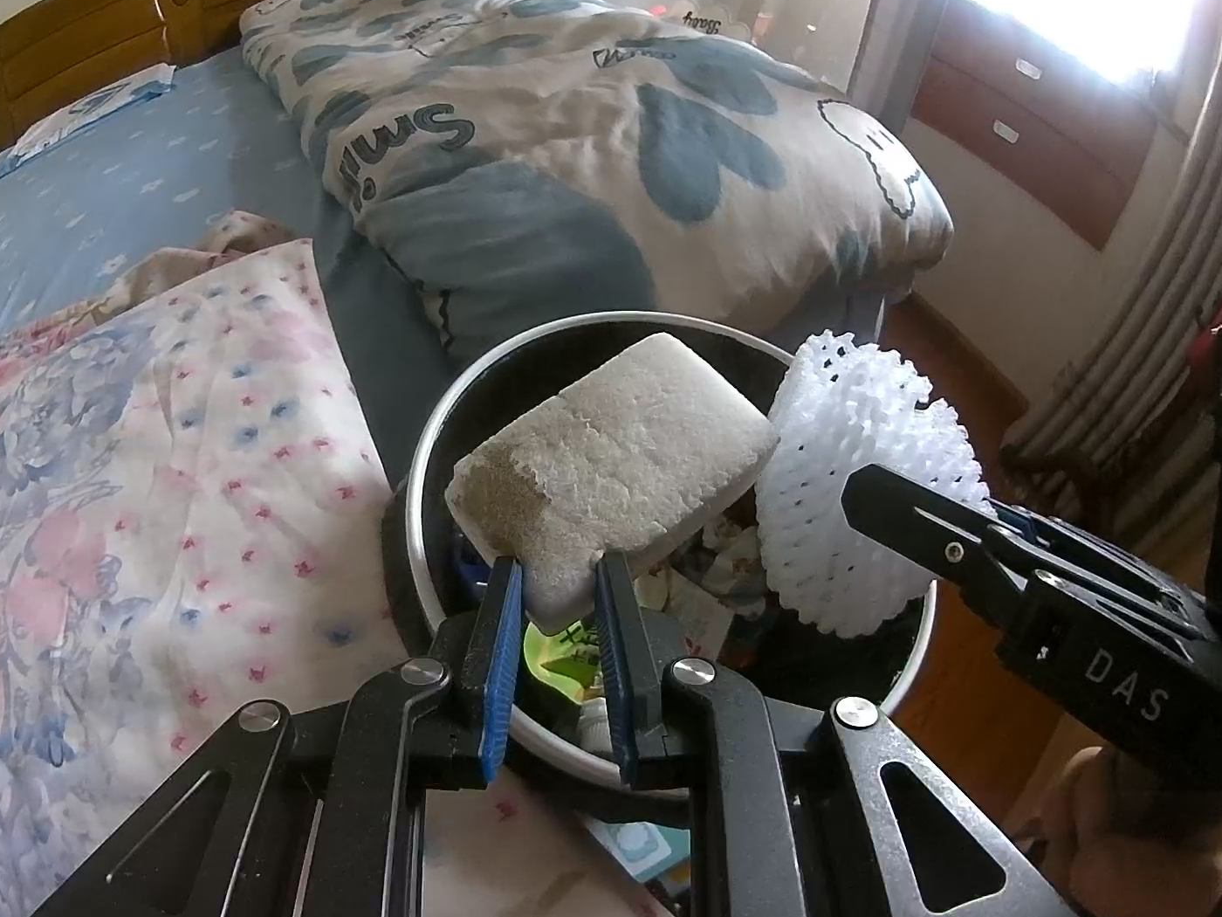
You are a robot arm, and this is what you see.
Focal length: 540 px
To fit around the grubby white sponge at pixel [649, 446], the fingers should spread 50 mm.
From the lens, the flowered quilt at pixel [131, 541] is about 176 mm away.
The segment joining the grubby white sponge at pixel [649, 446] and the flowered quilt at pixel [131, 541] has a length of 214 mm.
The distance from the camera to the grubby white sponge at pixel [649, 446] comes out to 133 mm.
